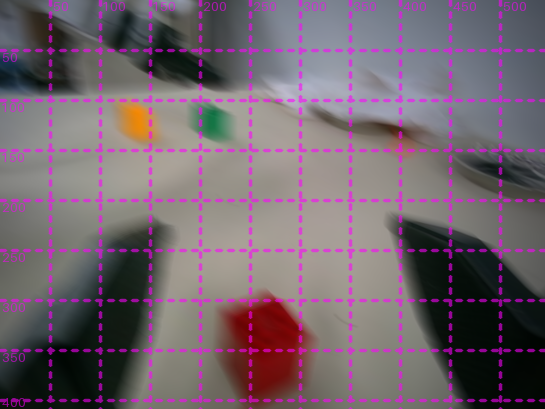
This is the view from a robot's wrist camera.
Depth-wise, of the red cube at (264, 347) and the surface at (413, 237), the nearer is the surface at (413, 237).
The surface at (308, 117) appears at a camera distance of 684 mm.
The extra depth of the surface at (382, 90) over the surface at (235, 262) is 370 mm.
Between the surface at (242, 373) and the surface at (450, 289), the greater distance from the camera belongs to the surface at (242, 373).
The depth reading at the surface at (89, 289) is 62 mm.
